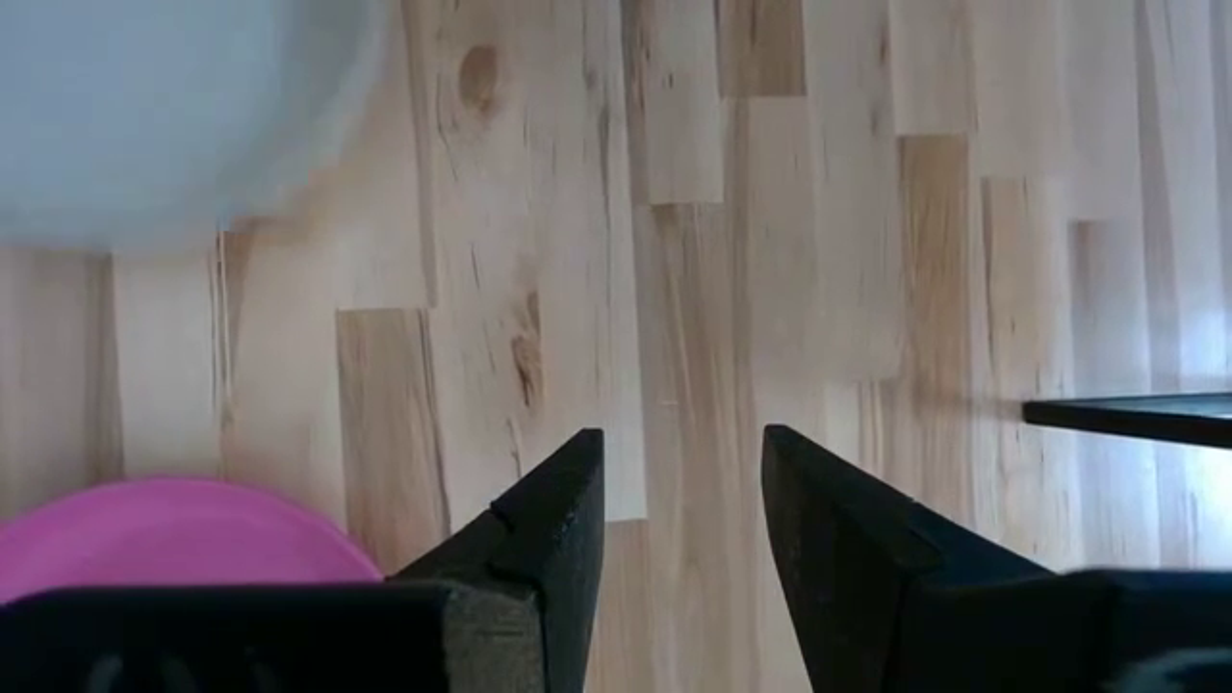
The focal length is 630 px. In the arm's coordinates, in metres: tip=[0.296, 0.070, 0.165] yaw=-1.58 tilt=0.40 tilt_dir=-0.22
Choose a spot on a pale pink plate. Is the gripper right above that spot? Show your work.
Pale pink plate: pixel (156, 532)
Going straight down, the gripper lands at: (618, 402)
Gap right in the picture ~ -0.189 m
Gap up in the picture ~ -0.051 m
Picture right, in the arm's axes = (cos(yaw), sin(yaw)) = (cos(-1.58), sin(-1.58)) = (-0.009, -1.000)
Picture up, in the arm's axes = (-sin(yaw), cos(yaw)) = (1.000, -0.009)
Move = gap right * picture right + gap up * picture up = -0.189 * (-0.009, -1.000) + (-0.051) * (1.000, -0.009) = (-0.049, 0.189) m
Goal = tip + move = (0.296, 0.070) + (-0.049, 0.189) = (0.247, 0.259) m
Length of the move = sqrt((-0.049)**2 + 0.189**2) = 0.195 m
Lined up (within 0.02 m)? 0.195 >= 0.02, so no
